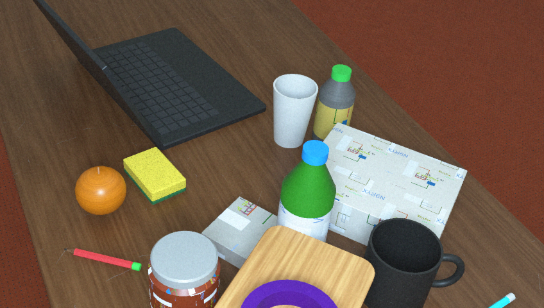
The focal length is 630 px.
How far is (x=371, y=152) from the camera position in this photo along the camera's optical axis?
937mm

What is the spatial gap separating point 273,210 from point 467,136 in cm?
163.6

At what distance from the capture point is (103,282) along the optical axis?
788mm

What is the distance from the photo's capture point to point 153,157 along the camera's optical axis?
93.7cm

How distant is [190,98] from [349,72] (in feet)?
0.939

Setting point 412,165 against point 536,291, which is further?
point 412,165

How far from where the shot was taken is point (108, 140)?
99.5cm

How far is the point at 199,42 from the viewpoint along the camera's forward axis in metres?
1.244

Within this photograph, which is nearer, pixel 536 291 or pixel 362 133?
pixel 536 291

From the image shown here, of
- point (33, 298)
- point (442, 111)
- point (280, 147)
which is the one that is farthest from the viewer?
point (442, 111)

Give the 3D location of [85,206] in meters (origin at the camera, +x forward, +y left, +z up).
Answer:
(0.844, 0.251, -0.071)

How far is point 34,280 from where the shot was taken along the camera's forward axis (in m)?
1.698

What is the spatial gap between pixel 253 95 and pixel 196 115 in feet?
0.382

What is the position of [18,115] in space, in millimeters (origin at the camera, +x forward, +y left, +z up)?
(1022, 412, 63)

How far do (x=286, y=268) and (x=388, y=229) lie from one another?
168 mm

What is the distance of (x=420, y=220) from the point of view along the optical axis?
838 mm

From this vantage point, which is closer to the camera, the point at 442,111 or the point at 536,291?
the point at 536,291

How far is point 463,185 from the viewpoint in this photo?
3.248 feet

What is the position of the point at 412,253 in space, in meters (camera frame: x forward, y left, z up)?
(0.825, -0.184, -0.131)

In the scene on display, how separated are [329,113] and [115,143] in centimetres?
34.0

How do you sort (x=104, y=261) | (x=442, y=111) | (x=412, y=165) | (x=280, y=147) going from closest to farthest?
(x=104, y=261) → (x=412, y=165) → (x=280, y=147) → (x=442, y=111)

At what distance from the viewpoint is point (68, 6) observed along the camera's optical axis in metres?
1.307

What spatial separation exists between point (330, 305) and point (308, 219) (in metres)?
0.123
